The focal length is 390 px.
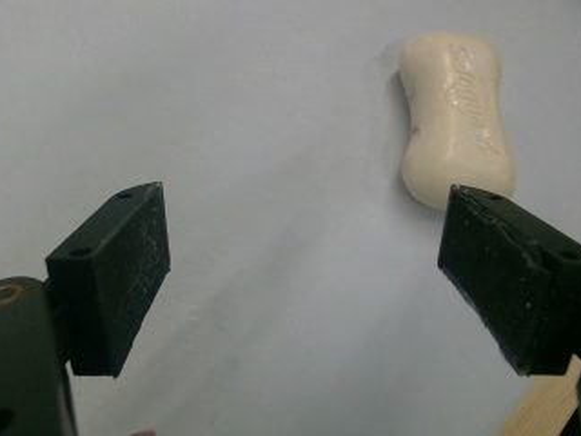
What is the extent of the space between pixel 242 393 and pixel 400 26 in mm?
211

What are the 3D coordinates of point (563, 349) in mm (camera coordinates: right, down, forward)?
(52, 25, 76)

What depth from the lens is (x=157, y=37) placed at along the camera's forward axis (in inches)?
7.80

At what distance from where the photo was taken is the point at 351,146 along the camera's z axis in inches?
7.79

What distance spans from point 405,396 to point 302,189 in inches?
3.91

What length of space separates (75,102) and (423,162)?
162 mm

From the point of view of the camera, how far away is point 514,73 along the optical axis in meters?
0.23

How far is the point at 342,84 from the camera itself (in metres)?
0.21

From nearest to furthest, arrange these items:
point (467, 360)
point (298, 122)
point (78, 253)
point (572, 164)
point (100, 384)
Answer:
point (78, 253) < point (100, 384) < point (467, 360) < point (298, 122) < point (572, 164)

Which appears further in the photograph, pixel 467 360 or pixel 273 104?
pixel 273 104

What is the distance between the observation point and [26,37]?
186 millimetres

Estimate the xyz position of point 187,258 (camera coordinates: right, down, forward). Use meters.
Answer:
(-0.044, 0.017, 0.166)

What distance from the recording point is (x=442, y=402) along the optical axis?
0.17 meters

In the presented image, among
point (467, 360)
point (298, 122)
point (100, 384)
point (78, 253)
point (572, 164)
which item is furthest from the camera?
point (572, 164)

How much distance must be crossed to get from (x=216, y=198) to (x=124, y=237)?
0.321 ft

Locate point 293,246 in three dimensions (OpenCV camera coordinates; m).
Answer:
(0.001, 0.013, 0.176)

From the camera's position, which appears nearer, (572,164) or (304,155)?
(304,155)

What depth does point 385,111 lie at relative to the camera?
20.8 centimetres

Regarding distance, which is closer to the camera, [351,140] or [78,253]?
[78,253]

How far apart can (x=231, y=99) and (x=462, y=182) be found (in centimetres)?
11.5

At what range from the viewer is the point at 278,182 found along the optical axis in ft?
0.61

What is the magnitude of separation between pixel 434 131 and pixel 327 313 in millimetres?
93

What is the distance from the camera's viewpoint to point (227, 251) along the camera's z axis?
0.559 ft
